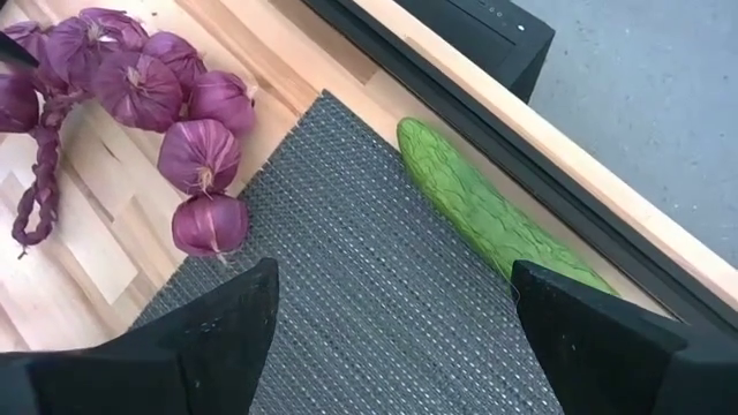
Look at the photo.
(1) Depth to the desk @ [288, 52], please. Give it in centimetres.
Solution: 30.4
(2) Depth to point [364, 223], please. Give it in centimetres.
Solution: 27.4
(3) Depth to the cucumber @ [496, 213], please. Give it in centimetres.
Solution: 21.7
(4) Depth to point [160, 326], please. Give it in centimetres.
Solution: 6.4
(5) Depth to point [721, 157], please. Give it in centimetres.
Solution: 96.2
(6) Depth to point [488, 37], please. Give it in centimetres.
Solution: 61.0
